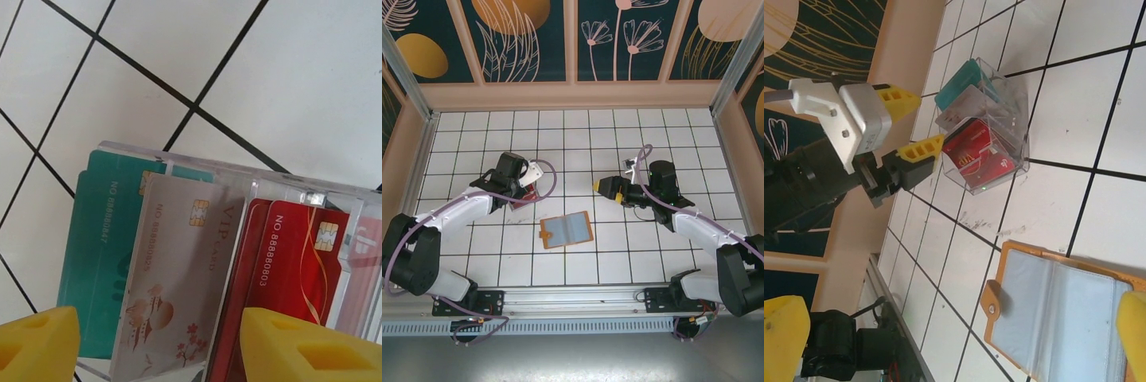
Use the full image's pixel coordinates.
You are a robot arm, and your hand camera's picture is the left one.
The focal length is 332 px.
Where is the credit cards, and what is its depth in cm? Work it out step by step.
Position in the image: (177, 277)
Edges: (158, 374), (196, 180)
Apparent size = √((196 - 158)² + (374 - 180)²) = 198 px
Real size ≈ 8.1 cm
Depth = focal length · real size / apparent size = 332 · 8.1 / 198 = 13.6 cm
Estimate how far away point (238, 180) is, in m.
0.12
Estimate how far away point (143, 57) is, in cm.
20.8
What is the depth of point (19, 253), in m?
0.28
